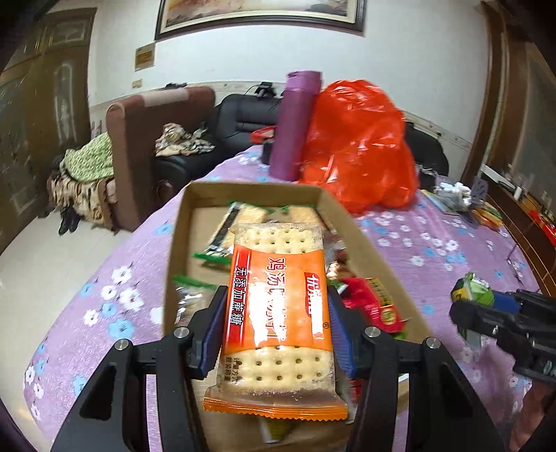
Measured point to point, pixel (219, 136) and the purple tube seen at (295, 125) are 132.4 centimetres apart.
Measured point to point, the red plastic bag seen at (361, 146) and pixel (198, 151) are 116.8 centimetres apart.
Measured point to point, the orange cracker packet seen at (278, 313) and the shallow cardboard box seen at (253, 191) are 22.3 centimetres apart.
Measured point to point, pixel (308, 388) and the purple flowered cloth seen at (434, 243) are 35.1 centimetres apart.
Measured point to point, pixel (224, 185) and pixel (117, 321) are 21.5 centimetres apart.
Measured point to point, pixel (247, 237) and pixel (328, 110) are 33.8 centimetres apart.
